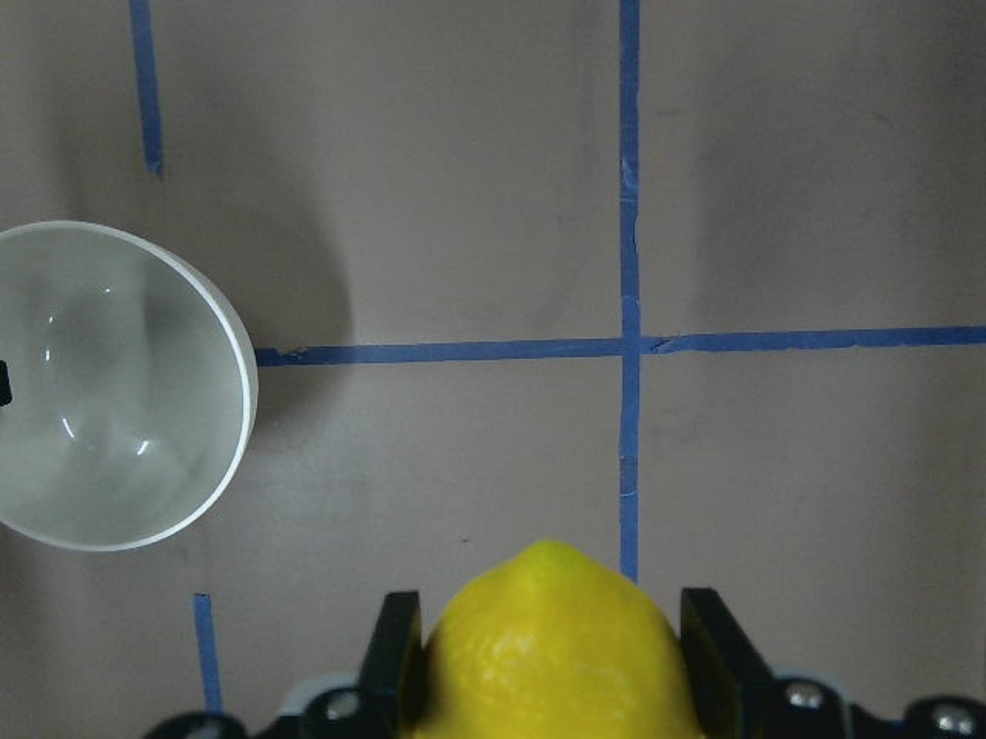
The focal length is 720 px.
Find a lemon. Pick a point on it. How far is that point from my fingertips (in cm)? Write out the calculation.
Where the fingertips would meet: pixel (548, 627), depth ~ 16.0 cm
Lemon: pixel (549, 647), depth ~ 13.5 cm
Forward = object depth - fingertip depth = 13.5 - 16.0 = -2.5 cm
Right of the fingertips ~ -0.2 cm
Down from the fingertips ~ -0.5 cm
Total distance = sqrt(forward**2 + right**2 + down**2) = sqrt((-2.5)**2 + (-0.2)**2 + (-0.5)**2) = 2.6 cm
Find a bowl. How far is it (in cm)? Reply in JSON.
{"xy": [128, 414], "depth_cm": 39.0}
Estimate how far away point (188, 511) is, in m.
0.333
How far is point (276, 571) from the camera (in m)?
0.410
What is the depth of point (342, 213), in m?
0.371
